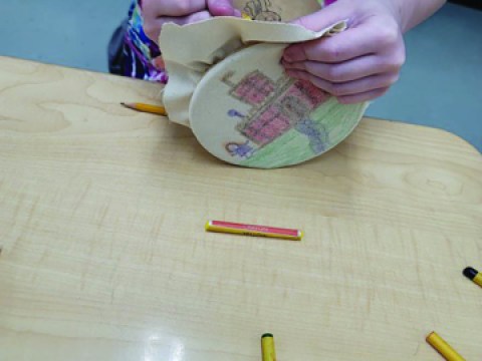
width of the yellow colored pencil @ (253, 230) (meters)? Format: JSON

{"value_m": 0.009}

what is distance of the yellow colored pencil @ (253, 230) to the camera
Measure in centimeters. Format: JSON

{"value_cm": 59.6}

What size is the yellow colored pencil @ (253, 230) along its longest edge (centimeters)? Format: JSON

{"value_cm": 8.3}

